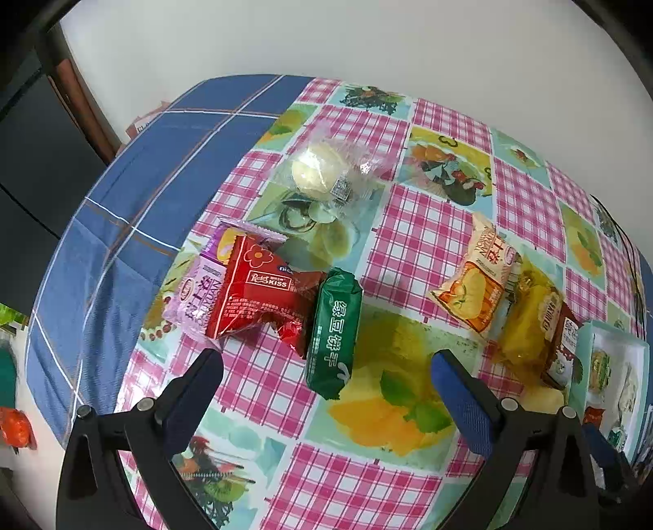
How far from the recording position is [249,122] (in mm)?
287

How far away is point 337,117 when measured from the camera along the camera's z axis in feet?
0.921

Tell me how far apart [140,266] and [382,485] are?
11.73 inches

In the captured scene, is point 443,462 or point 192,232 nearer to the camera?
point 443,462

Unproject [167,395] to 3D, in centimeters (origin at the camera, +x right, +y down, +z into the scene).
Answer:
(-5.3, 3.9, 6.6)

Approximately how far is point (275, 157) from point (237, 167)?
45mm

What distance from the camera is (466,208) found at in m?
0.226

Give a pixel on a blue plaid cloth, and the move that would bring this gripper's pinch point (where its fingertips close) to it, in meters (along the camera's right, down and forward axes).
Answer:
(123, 212), offset (-0.260, -0.121, 0.105)

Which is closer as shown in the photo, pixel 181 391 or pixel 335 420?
pixel 181 391

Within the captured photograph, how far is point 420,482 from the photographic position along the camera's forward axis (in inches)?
5.44

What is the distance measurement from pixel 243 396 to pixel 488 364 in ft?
0.661

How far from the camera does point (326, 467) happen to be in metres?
0.148

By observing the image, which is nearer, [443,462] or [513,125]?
[443,462]

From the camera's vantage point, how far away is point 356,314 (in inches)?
5.74

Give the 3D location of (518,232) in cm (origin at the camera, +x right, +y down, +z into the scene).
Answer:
(21.5, -5.3, 21.7)

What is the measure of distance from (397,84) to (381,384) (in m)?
0.414

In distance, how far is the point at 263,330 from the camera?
188 mm

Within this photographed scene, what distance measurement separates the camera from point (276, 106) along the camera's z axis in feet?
0.983
